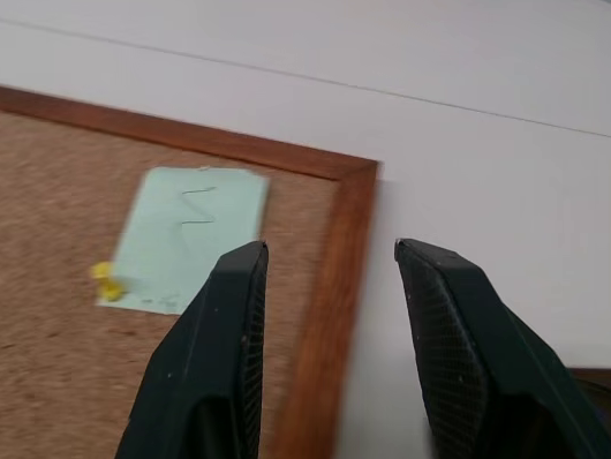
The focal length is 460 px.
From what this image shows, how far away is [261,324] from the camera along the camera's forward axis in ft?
0.251

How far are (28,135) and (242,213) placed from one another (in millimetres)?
115

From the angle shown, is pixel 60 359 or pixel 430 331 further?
pixel 60 359

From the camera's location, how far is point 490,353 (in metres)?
0.063

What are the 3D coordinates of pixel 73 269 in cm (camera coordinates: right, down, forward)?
(-8.6, 1.5, 16.4)

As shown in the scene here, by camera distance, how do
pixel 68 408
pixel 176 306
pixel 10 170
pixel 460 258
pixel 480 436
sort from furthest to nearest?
pixel 10 170
pixel 176 306
pixel 68 408
pixel 460 258
pixel 480 436

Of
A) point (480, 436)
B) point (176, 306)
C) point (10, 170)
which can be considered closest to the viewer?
point (480, 436)

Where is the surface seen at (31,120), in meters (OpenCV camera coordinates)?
(-0.136, -0.054, 0.214)

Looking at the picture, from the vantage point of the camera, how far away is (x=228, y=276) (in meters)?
0.077

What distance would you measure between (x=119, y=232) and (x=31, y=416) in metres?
0.072

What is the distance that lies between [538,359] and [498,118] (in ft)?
0.787

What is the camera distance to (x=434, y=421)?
0.079 meters

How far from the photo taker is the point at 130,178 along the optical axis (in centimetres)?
19.7

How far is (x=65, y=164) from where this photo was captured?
198 millimetres

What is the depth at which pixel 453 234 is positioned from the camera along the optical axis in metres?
0.205

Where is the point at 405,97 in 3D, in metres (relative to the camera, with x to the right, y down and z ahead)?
(0.061, -0.081, 0.277)

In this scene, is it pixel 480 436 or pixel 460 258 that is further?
pixel 460 258

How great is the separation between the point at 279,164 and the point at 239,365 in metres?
0.155

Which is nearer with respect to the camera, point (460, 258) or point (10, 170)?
point (460, 258)

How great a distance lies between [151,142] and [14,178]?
61mm

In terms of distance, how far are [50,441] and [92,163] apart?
0.391 feet

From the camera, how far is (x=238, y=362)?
62mm

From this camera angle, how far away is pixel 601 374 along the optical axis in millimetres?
153
